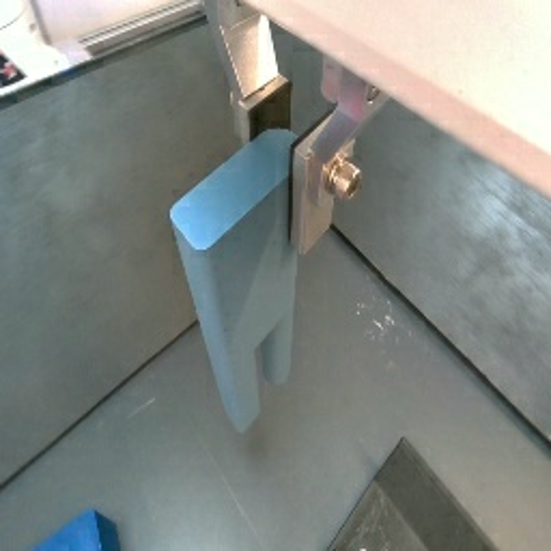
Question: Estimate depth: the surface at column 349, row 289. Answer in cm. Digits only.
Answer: 40.5

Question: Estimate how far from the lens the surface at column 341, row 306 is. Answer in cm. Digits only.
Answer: 39.3

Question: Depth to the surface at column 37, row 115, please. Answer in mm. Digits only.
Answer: 285

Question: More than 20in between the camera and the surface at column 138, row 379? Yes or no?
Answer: no

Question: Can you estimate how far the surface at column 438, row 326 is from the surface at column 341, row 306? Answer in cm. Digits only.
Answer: 10.7

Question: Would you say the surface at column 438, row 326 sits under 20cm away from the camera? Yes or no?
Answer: no

